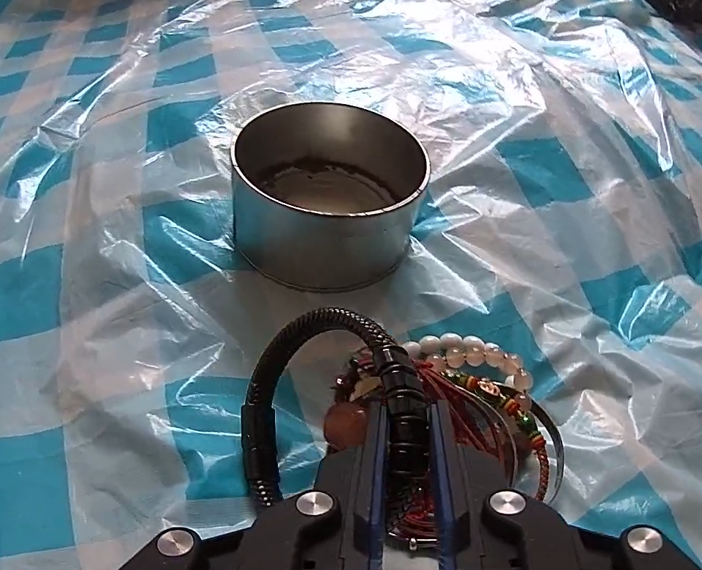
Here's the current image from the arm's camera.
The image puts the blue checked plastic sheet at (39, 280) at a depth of 8.1 inches.
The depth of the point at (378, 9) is 18.4 inches.
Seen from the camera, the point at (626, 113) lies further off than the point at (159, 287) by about 5.3 inches.
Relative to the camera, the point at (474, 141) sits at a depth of 11.5 inches.
